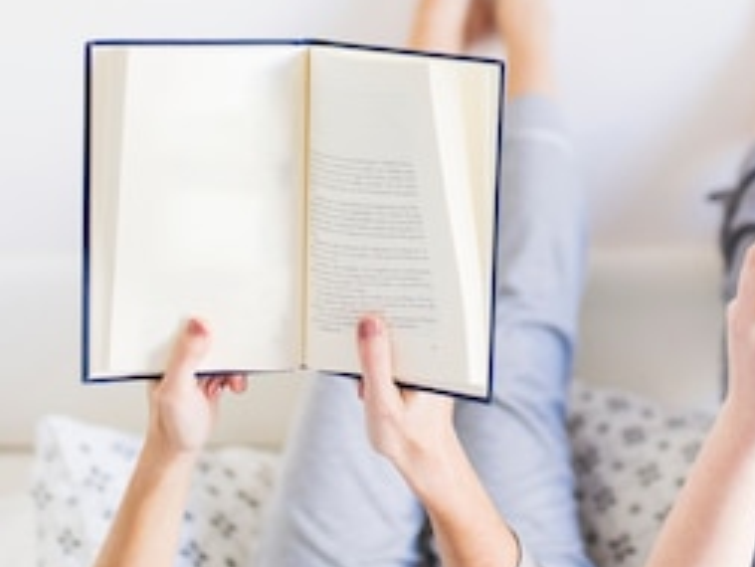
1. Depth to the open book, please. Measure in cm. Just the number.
189
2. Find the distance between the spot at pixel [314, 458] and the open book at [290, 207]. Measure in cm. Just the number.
47
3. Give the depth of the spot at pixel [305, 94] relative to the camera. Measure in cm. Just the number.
188
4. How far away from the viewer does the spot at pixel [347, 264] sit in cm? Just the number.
188
